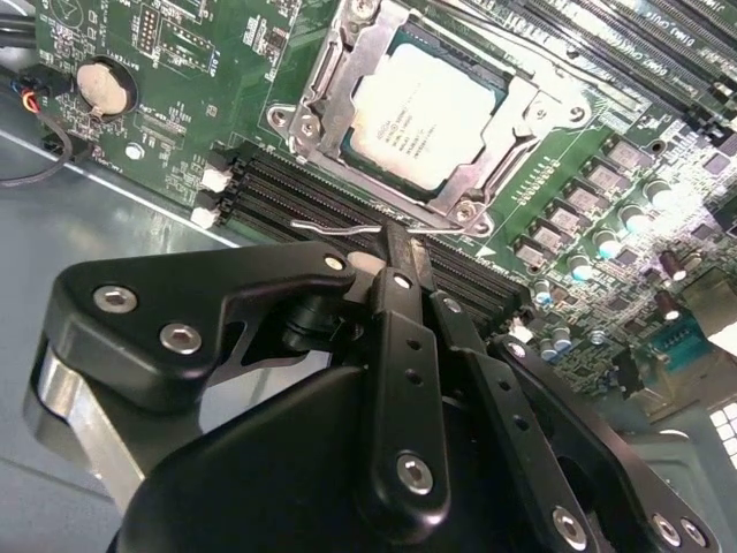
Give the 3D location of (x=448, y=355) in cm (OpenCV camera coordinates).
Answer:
(1.9, 1.9, 10.6)

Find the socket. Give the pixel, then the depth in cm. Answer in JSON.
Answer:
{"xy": [317, 110], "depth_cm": 16.9}

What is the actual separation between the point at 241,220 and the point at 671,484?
208 millimetres

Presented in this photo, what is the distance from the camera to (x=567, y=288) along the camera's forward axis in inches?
8.21

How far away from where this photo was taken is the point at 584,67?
15.0 centimetres

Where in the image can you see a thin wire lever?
[367, 228]

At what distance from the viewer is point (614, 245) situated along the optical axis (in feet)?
0.595

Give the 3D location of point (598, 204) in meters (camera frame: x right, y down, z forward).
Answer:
(0.092, -0.028, 0.180)

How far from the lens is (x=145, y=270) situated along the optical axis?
7.9 centimetres

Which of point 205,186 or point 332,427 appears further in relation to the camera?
point 205,186

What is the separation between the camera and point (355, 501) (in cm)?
6.2

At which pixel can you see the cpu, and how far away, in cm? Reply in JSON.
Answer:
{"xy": [426, 114], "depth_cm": 16.2}

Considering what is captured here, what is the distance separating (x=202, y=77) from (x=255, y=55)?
2.4cm

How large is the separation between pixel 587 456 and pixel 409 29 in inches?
5.25

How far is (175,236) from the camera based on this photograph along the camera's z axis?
203mm

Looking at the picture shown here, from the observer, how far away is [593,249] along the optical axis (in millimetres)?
194

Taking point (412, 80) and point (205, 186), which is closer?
point (412, 80)

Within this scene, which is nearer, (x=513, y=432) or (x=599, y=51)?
(x=513, y=432)

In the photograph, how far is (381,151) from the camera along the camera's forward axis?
0.173 meters

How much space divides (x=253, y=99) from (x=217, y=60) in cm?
1.9
